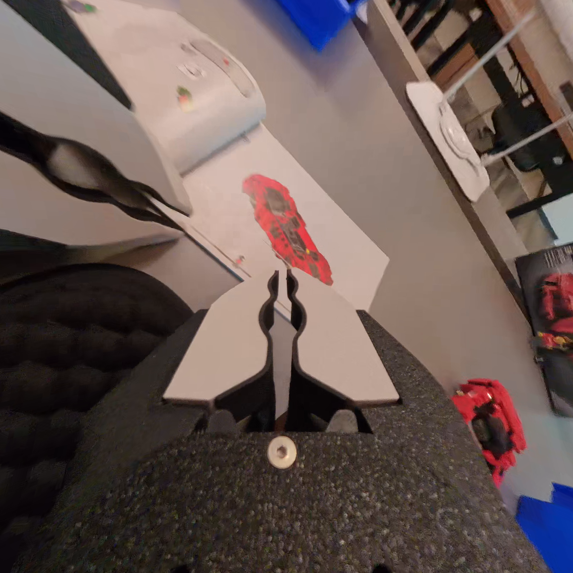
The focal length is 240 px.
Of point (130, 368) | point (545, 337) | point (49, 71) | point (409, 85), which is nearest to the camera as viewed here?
point (49, 71)

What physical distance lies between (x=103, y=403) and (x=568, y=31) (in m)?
0.572

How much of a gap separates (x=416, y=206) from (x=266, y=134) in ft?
0.707

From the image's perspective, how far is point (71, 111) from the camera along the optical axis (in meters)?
0.082

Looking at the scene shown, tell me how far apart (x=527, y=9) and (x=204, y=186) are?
2.746m

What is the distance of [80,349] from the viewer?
9.9 cm

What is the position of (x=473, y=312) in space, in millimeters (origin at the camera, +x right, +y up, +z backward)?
(245, -33, -315)

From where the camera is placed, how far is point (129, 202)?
0.134 meters

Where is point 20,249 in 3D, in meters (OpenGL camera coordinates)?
(-0.101, 0.014, -0.091)

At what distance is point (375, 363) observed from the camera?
74 millimetres

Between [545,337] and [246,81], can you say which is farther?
[545,337]

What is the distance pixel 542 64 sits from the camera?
3.848ft

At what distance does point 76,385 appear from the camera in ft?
0.313

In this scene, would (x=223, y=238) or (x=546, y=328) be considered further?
(x=546, y=328)

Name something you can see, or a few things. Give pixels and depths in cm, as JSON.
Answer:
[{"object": "curled white page", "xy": [192, 92], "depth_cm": 16.1}, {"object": "built red lego car", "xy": [490, 434], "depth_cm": 21.9}, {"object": "grey worktop", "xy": [341, 130], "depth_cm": 27.1}, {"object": "dark set box", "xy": [554, 325], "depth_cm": 37.3}]

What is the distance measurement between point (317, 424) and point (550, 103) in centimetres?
168.3

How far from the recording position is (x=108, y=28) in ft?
0.516

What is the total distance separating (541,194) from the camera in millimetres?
3612
